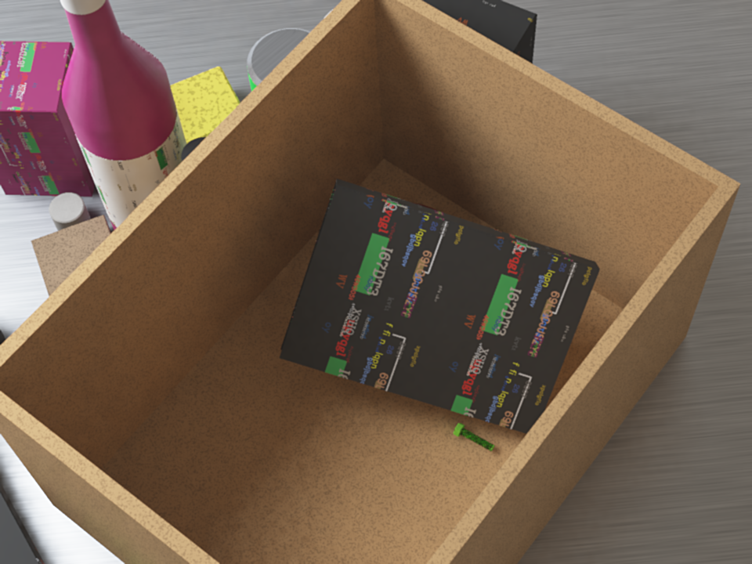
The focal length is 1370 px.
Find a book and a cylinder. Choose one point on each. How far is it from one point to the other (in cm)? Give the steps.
Book: pixel (437, 308), depth ≈ 98.6 cm
Cylinder: pixel (68, 211), depth ≈ 111.8 cm
Difference across the image ≈ 30.4 cm
Depth difference = 111.8 - 98.6 = 13.2 cm
Distance = √(difference across the image² + depth difference²) = √(30.4² + 13.2²) = 33.1 cm
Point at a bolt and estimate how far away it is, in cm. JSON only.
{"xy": [472, 437], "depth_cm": 102.5}
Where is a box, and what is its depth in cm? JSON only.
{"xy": [38, 123], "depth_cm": 105.9}
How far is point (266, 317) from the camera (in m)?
1.087
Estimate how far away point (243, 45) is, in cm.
122.3
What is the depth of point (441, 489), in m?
1.013
